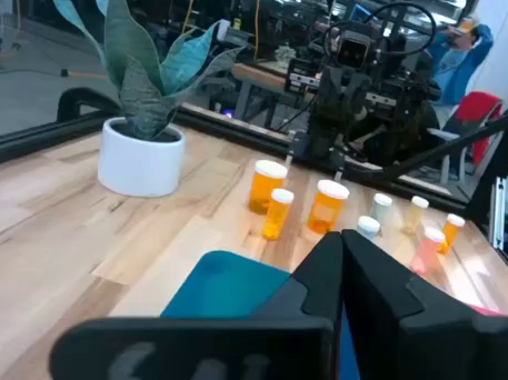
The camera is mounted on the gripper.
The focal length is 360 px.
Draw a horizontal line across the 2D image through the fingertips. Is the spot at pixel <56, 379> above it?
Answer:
no
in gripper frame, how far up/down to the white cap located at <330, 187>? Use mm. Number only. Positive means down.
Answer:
121
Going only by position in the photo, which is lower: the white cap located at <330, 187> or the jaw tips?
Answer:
the jaw tips
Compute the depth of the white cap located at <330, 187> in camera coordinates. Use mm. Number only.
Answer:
503
